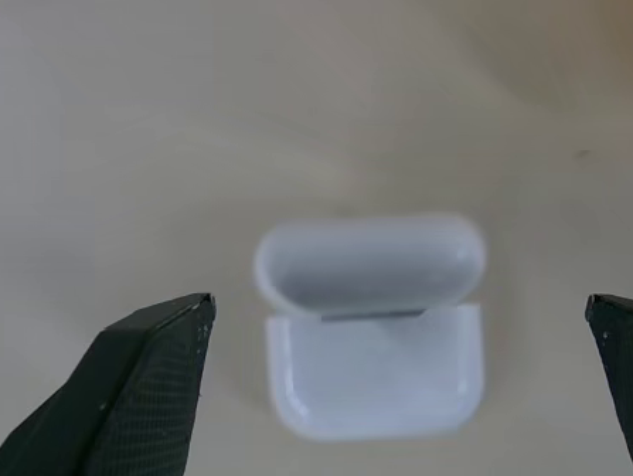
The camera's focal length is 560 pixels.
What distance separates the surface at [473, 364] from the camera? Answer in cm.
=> 12.3cm
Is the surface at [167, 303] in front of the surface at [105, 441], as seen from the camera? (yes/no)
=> No
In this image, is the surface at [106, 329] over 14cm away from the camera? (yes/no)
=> No
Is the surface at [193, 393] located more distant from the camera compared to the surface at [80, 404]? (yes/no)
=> Yes
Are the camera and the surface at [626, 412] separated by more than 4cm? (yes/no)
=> Yes
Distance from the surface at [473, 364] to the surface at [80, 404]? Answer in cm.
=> 8.7cm
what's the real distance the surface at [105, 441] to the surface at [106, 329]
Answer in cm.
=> 1.9cm
